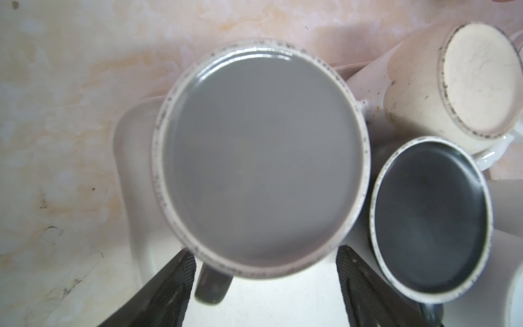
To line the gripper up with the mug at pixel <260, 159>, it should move 1 mm left and 59 mm up.
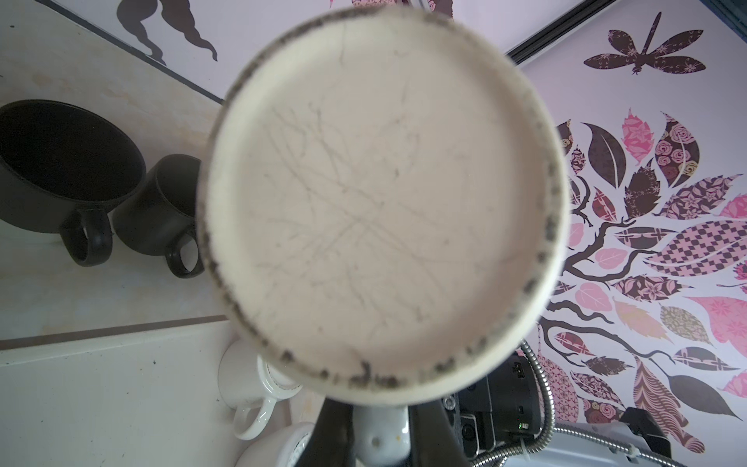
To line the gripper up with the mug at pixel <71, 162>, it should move 291 mm left and 23 mm up.
